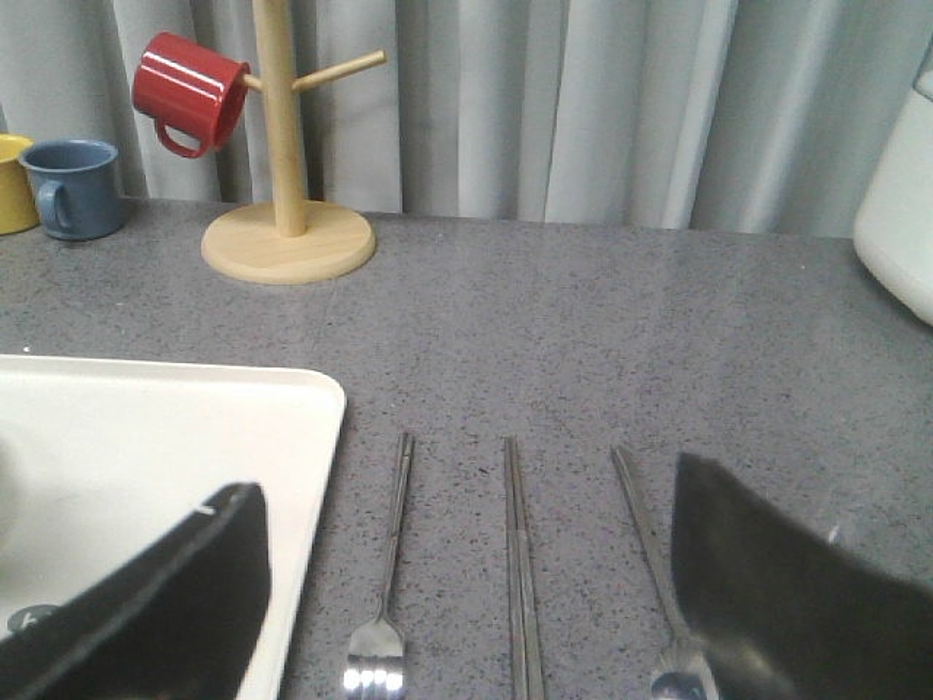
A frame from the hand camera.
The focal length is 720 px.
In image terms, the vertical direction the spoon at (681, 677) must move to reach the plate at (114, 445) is up.
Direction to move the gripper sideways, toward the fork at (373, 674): left.
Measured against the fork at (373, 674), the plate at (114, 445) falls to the left in the image.
